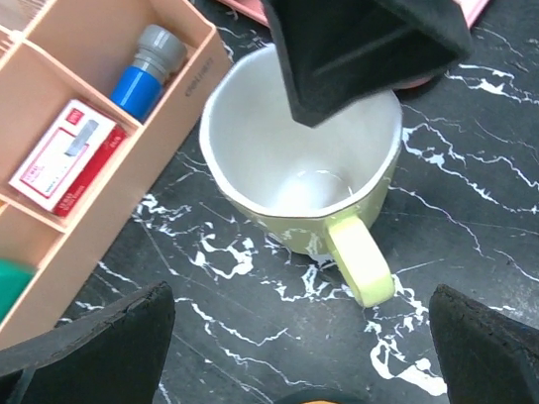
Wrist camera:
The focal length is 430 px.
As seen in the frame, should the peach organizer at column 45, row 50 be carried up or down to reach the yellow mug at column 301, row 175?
down
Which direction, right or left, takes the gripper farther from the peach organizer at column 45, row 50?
right
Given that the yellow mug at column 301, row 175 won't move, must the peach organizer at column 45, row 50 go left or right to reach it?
right
